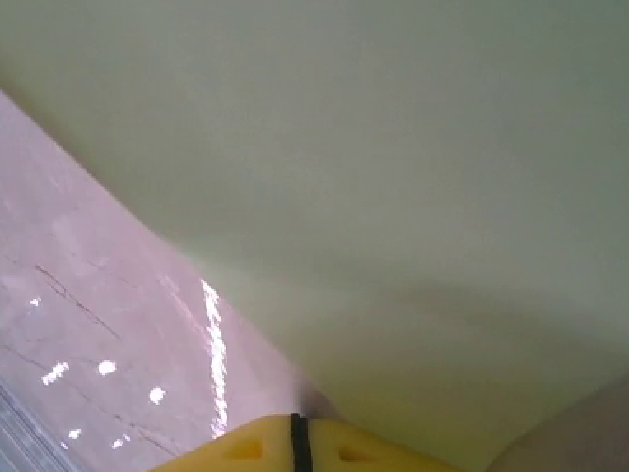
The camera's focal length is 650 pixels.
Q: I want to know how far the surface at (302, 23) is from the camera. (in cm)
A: approx. 6.0 cm
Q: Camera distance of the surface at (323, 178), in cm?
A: approx. 6.8 cm
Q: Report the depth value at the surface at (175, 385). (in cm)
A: approx. 12.3 cm
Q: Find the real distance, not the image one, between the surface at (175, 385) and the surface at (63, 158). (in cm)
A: approx. 4.7 cm
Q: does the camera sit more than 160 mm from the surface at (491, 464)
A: no
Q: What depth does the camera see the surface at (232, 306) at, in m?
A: approx. 0.094 m
